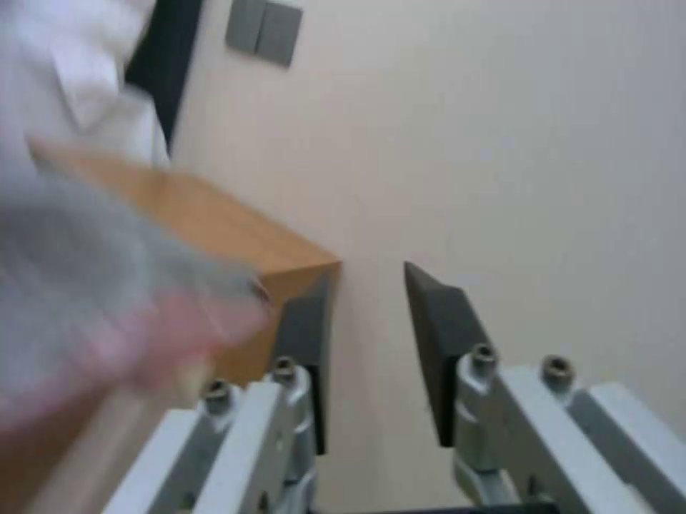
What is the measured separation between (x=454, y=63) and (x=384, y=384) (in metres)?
0.458

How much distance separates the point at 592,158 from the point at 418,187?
0.893ft

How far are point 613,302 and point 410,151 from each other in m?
0.372

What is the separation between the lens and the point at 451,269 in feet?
2.026

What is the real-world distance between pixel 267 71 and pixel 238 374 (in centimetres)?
51.0

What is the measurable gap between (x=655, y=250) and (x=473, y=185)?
0.891 ft

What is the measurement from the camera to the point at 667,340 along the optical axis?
0.510 meters

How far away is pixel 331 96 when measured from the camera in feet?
2.264

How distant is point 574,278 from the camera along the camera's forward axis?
0.551 m

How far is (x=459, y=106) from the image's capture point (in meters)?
0.605

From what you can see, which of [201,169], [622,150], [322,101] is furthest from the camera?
[201,169]

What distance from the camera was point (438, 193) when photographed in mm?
623

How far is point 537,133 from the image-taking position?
563 mm

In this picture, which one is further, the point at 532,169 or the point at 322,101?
the point at 322,101

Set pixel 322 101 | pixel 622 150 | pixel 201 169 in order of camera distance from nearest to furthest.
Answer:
pixel 622 150 < pixel 322 101 < pixel 201 169

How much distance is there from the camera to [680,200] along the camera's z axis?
50.0 centimetres

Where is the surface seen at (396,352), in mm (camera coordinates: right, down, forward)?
(102, 131, 657)

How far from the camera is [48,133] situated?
0.579 metres

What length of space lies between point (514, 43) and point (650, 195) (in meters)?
0.271

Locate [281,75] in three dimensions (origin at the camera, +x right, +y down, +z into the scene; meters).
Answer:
(-0.130, -0.290, 0.728)

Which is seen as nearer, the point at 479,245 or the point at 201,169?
the point at 479,245

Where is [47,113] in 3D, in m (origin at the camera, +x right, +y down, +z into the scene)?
(-0.494, -0.183, 0.575)
